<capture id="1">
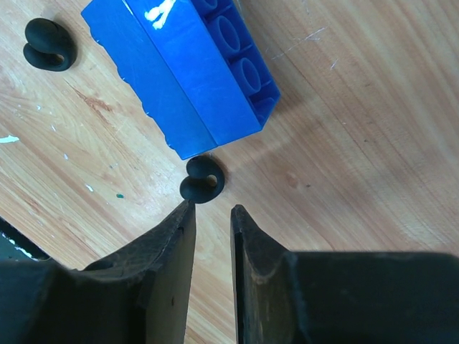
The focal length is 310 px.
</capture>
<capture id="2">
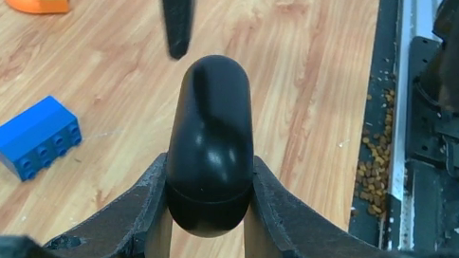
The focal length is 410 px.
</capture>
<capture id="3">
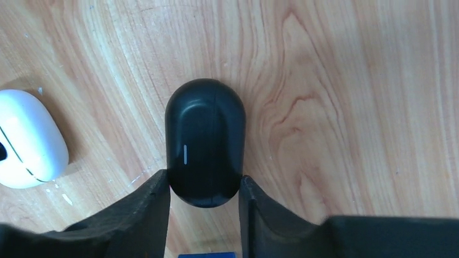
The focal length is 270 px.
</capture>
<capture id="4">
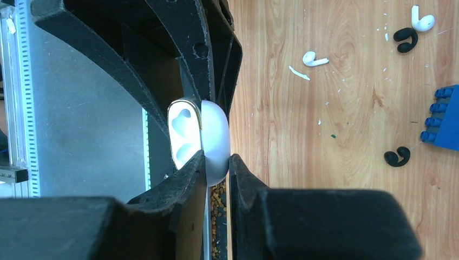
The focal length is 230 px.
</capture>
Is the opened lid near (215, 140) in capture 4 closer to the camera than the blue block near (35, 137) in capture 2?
Yes.

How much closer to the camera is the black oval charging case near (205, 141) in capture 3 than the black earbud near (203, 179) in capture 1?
37 mm.

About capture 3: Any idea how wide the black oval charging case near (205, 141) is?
Around 39 mm.

